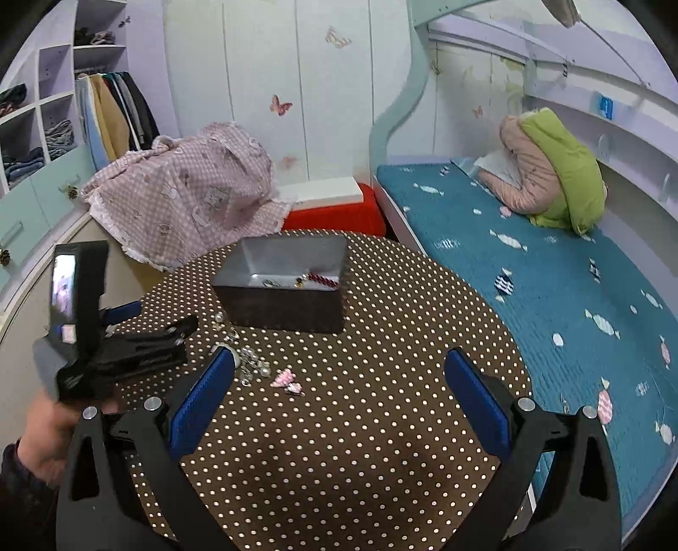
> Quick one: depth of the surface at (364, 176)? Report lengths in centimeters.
153.7
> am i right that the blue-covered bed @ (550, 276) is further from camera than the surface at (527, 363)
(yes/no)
Yes
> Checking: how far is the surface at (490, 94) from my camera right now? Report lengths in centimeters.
116.9
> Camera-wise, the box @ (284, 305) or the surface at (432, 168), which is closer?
box @ (284, 305)
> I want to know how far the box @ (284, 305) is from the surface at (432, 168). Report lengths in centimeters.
148.1
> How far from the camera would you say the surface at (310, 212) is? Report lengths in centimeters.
127.6
